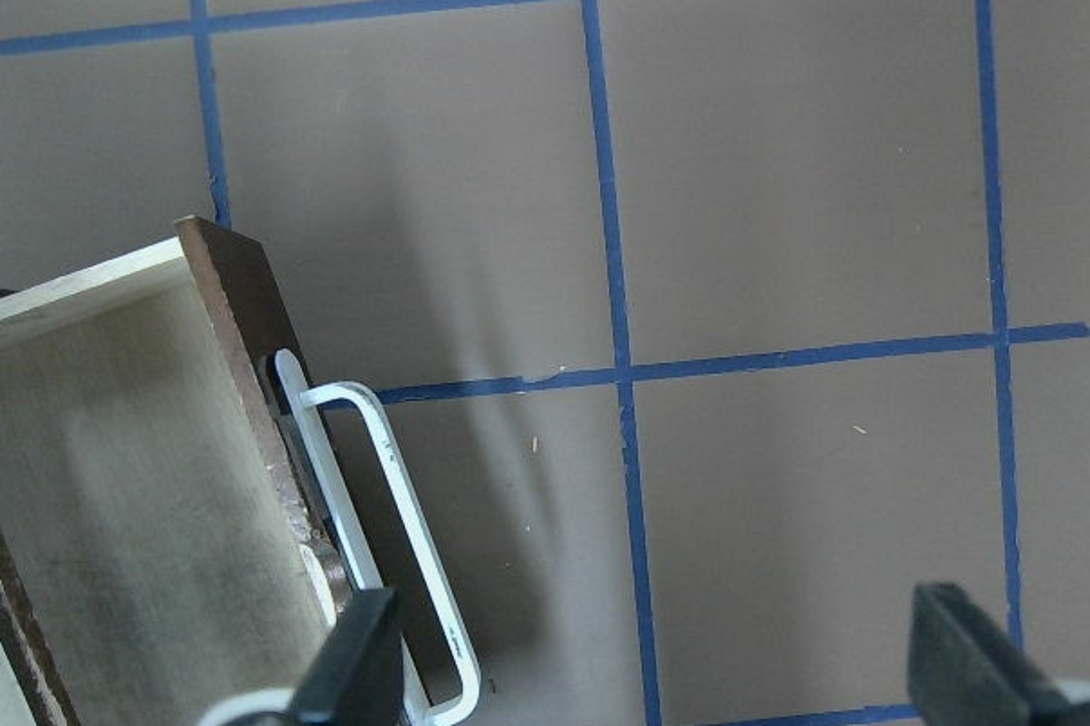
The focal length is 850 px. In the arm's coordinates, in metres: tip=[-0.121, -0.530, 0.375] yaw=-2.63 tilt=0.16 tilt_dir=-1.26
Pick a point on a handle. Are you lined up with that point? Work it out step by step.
Handle: at (427, 719)
Going straight down, the gripper lands at: (607, 434)
Error right in the picture ≈ -0.089 m
Error up in the picture ≈ -0.119 m
Picture right, in the arm's axes = (cos(yaw), sin(yaw)) = (cos(-2.63), sin(-2.63)) = (-0.872, -0.490)
Picture up, in the arm's axes = (-sin(yaw), cos(yaw)) = (0.490, -0.872)
Move = error right × picture right + error up × picture up = -0.089 × (-0.872, -0.490) + (-0.119) × (0.490, -0.872) = (0.019, 0.147) m
Target = tip + move = (-0.121, -0.530) + (0.019, 0.147) = (-0.102, -0.383) m
Length of the move = √(0.019² + 0.147²) = 0.148 m
Lined up (within 0.02 m)? 0.148 ≥ 0.02, so no
